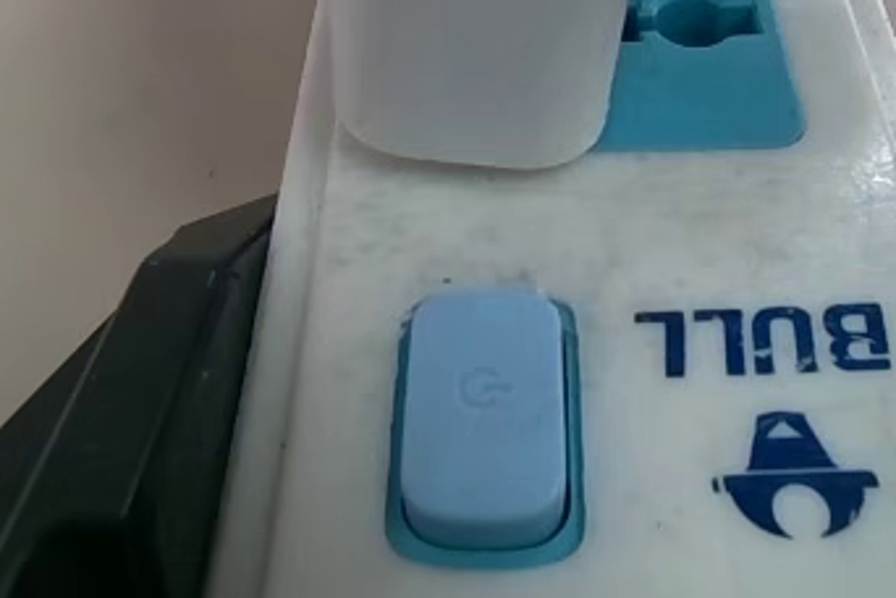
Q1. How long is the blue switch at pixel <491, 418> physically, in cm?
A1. About 1.9 cm.

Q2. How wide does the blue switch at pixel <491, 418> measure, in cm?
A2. I'd estimate 1.2 cm.

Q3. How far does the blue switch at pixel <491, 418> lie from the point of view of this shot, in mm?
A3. Its depth is about 73 mm.

